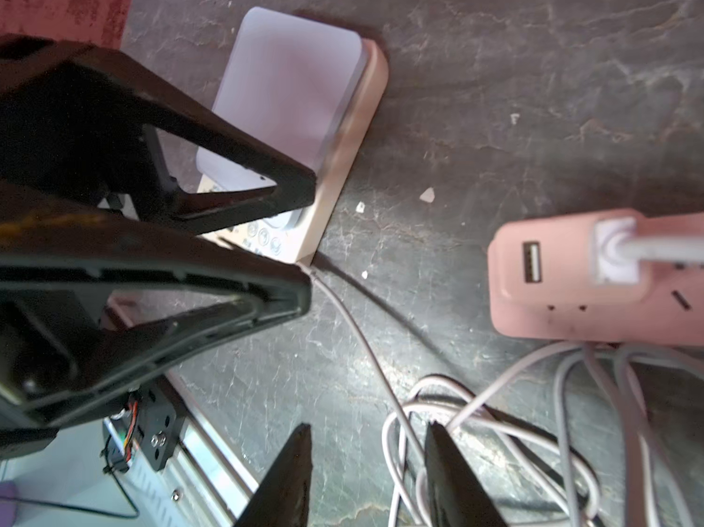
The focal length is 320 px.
> If the gripper moves 7.4 cm in the direction it points, is it still short of the USB port at (530,247), or not?
no
> Gripper pointing at the USB port at (530,247) with under 5 cm of offset from its axis?
no
